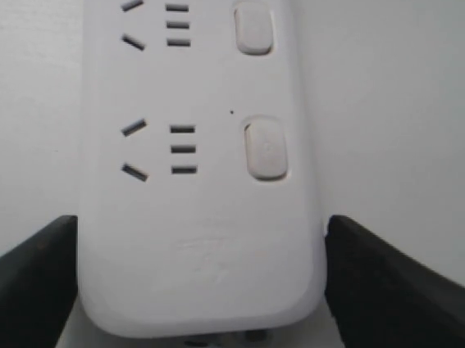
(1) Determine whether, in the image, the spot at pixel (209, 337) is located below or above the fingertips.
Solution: The spot at pixel (209, 337) appears below the fingertips in the image.
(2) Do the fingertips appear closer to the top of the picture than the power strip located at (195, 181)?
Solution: No.
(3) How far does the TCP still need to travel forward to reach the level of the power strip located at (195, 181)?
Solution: It's 0.007 m.
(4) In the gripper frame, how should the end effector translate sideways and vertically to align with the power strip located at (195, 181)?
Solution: You'd move 0.003 m left and 0.023 m up.
